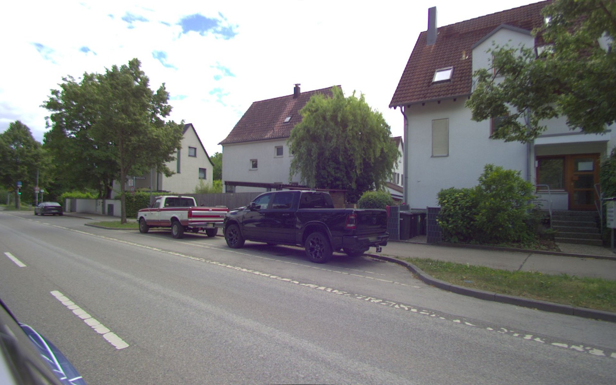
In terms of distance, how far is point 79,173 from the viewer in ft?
107

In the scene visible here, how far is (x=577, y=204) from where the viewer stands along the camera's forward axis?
1209cm

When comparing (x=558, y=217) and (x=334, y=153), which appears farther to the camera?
(x=334, y=153)

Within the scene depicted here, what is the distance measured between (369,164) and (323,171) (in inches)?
140

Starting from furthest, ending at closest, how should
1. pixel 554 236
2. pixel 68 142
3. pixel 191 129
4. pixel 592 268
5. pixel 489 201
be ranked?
pixel 191 129 → pixel 68 142 → pixel 554 236 → pixel 489 201 → pixel 592 268

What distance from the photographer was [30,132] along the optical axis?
50014 mm

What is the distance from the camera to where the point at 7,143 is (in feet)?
153

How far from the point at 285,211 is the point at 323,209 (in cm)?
124

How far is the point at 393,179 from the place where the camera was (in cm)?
2022

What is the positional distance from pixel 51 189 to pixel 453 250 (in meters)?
70.2

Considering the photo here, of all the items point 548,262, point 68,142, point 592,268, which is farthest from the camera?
point 68,142

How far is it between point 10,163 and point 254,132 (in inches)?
1710

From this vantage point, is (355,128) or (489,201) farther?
(355,128)

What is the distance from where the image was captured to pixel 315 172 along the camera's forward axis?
1692 centimetres

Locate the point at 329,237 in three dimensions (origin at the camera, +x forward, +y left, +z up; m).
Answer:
(8.29, -0.67, -1.15)

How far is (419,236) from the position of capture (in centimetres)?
1339

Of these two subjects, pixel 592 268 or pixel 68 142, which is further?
pixel 68 142

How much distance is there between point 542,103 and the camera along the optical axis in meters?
5.80

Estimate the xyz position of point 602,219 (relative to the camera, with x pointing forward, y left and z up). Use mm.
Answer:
(10790, -10079, -927)

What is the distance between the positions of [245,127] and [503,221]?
22267 mm

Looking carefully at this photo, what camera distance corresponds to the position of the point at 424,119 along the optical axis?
47.9 ft

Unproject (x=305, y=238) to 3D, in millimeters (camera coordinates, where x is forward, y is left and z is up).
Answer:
(8695, -53, -1250)

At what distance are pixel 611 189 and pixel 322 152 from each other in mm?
11609
